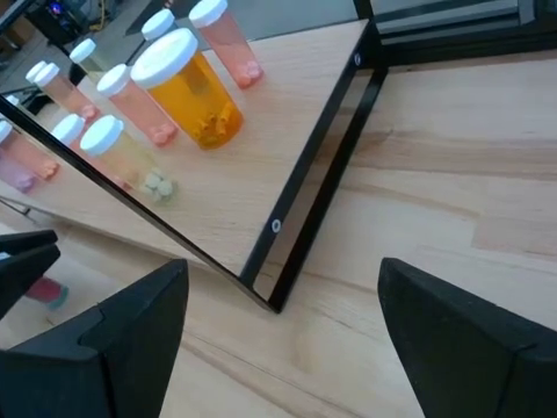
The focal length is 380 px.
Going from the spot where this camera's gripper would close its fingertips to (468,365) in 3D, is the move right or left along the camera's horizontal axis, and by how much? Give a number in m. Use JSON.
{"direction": "right", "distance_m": 0.034}

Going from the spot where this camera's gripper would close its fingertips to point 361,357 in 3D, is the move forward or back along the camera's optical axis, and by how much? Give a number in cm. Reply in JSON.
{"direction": "forward", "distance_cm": 9.0}

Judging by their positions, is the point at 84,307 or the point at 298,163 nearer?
the point at 298,163

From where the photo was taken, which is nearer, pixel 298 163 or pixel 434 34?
pixel 298 163

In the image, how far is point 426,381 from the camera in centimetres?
8.6

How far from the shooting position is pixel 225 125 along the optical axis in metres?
0.224

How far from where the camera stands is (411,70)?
0.279m

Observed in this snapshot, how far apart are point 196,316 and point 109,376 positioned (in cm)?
20.6

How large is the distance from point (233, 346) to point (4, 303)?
0.189 meters

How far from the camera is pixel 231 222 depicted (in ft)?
0.597

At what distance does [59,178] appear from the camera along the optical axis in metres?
0.328

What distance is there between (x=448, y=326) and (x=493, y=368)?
0.012 meters

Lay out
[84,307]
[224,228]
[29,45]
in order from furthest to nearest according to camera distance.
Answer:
[29,45] > [84,307] > [224,228]

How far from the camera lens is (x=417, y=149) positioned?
9.45 inches

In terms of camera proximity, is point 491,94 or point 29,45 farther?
point 29,45

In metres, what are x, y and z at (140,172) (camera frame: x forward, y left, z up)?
(0.206, 0.076, 0.020)

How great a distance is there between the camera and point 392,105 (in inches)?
10.60

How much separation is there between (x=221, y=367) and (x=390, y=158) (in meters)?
0.166

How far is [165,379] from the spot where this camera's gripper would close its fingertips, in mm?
41

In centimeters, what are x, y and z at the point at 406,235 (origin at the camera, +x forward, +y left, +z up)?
(21.3, -6.8, -1.4)

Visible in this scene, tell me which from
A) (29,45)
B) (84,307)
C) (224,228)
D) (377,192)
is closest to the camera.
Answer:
(224,228)

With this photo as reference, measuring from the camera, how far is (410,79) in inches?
10.83

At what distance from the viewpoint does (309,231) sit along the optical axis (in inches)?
9.36

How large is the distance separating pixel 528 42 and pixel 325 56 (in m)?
0.119

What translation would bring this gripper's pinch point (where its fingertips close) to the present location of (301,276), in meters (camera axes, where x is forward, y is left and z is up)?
(0.118, -0.012, -0.022)

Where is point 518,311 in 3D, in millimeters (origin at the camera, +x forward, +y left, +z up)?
(173, -102, -44)

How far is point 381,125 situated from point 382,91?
0.109 feet
